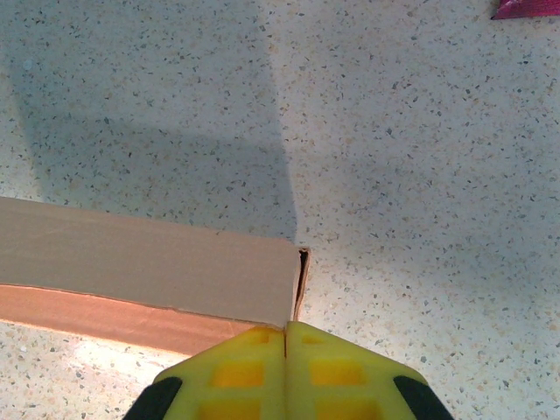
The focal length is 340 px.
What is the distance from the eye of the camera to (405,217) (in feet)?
0.712

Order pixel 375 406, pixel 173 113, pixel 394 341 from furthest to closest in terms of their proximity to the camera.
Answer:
pixel 173 113, pixel 394 341, pixel 375 406

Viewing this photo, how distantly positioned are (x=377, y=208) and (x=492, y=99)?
0.106 m

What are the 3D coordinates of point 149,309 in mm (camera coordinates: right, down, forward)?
(-37, 27, 95)

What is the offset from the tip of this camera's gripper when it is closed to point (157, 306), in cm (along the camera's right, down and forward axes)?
(-3.5, -0.9, 0.1)

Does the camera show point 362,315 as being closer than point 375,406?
No

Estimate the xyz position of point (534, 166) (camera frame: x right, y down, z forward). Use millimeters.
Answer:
(162, -30, 217)

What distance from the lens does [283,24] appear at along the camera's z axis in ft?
0.768

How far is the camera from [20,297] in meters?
0.105

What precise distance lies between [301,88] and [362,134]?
5.1 centimetres

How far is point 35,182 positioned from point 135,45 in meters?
0.116

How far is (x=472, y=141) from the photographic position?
220 mm

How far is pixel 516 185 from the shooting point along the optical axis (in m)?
0.216

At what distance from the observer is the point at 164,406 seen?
2.17 inches

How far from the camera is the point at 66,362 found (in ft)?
0.707

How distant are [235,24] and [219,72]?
0.037 metres

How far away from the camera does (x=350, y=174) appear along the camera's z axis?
221 millimetres

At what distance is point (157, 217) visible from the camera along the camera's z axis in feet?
0.732

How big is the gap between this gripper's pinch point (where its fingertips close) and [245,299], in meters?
0.016

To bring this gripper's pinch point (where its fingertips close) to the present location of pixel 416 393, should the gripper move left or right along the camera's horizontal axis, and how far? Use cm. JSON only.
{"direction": "right", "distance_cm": 2.2}

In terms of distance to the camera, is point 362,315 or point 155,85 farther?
point 155,85

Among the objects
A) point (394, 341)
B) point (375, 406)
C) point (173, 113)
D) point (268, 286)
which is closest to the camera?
point (375, 406)

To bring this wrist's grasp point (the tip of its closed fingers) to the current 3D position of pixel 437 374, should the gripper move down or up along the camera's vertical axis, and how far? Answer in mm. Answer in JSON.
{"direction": "down", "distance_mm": 63}

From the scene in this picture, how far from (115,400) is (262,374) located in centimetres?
19.5

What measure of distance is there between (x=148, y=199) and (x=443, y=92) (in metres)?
0.207

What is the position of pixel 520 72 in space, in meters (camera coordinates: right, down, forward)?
(0.158, -0.093, 0.224)
